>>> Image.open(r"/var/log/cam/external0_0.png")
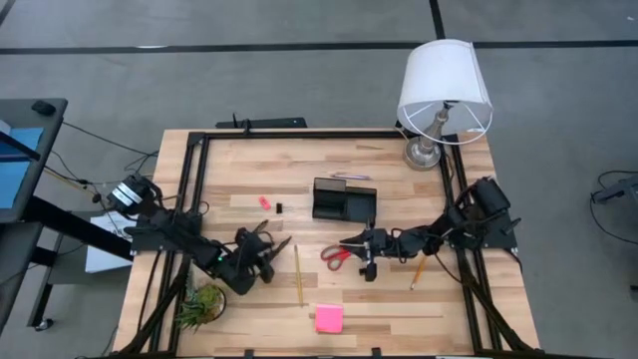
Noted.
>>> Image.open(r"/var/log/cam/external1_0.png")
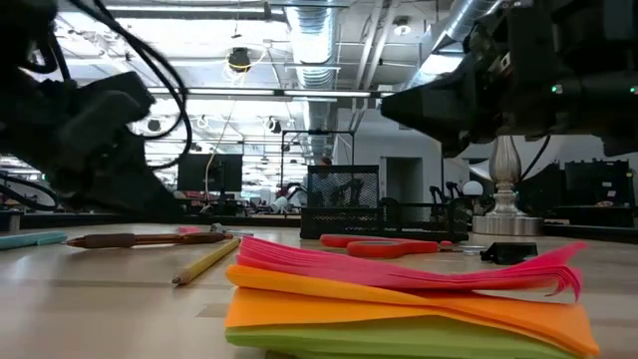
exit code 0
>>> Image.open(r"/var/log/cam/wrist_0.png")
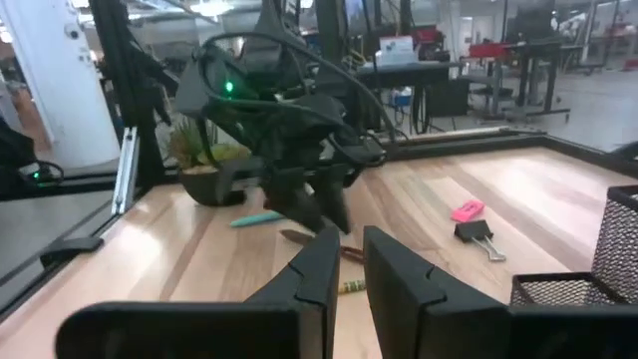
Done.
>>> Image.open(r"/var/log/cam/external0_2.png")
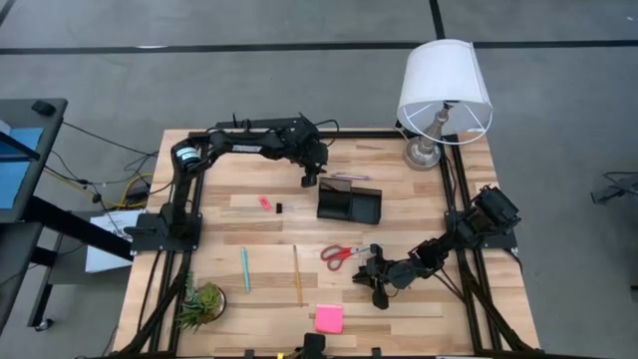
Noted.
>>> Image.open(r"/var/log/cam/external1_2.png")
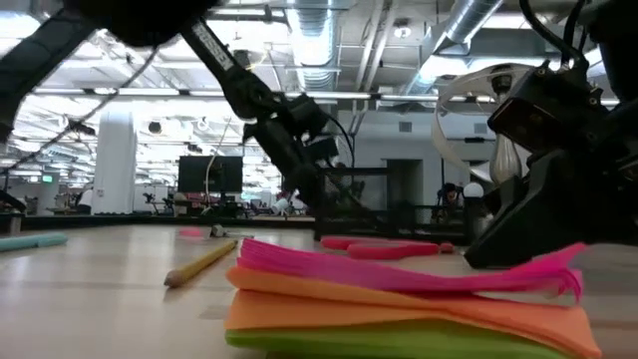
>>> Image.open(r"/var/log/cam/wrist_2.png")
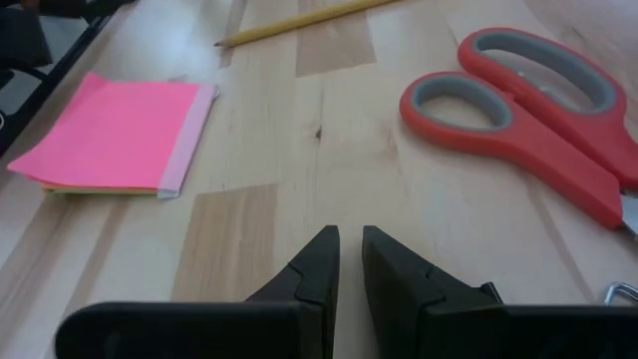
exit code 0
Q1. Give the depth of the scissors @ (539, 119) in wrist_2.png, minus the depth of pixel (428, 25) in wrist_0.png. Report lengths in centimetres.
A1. -424.5 centimetres

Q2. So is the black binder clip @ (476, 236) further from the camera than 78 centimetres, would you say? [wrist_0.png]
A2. No

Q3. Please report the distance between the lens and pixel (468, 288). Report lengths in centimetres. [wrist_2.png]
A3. 6.5 centimetres

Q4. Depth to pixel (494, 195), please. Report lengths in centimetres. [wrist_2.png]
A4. 11.4 centimetres

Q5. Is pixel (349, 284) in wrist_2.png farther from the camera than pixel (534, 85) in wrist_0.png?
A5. No

